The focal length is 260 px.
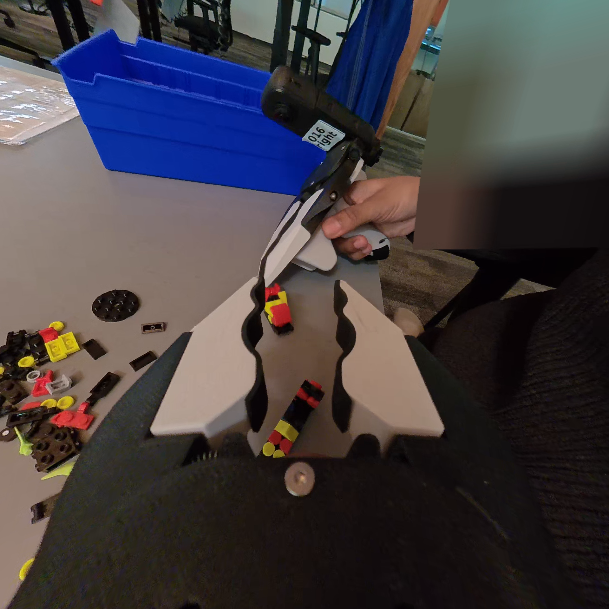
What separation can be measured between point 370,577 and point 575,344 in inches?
8.41

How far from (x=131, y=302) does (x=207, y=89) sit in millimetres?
413

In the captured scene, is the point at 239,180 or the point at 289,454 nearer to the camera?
the point at 289,454

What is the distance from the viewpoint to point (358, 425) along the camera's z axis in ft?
0.234

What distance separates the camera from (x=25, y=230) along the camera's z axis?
23.9 centimetres

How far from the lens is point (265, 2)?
4.722m

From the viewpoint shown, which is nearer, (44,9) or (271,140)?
(271,140)

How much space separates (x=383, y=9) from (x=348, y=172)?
172.4 centimetres

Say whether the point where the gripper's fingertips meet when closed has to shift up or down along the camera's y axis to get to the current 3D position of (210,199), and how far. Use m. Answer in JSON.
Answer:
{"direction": "up", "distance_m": 0.125}

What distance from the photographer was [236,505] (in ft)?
0.153

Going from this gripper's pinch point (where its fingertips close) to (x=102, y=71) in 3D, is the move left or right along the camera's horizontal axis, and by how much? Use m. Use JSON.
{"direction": "left", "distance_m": 0.255}

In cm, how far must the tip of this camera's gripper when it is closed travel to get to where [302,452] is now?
12.1

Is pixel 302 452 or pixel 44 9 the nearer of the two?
pixel 302 452

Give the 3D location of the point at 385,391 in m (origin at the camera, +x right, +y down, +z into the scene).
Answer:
(0.023, 0.025, 0.072)

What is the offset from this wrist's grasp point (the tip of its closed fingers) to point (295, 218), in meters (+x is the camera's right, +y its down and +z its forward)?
(-0.009, -0.066, 0.088)

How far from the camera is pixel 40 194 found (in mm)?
271

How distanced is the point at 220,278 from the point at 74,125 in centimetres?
35.8

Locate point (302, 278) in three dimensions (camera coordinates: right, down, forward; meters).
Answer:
(-0.002, -0.030, 0.289)

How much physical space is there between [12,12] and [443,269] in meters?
5.072

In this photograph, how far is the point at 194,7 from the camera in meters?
3.391

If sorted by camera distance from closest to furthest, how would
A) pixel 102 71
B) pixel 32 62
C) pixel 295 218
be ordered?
pixel 295 218, pixel 102 71, pixel 32 62

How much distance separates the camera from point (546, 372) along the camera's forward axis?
6.81 inches

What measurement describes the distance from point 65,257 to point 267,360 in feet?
0.677

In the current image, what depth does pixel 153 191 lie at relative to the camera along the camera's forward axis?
1.052 ft

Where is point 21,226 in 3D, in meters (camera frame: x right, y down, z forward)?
(-0.266, -0.073, 0.240)

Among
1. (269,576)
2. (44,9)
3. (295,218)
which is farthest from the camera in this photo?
(44,9)

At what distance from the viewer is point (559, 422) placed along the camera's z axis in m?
0.154
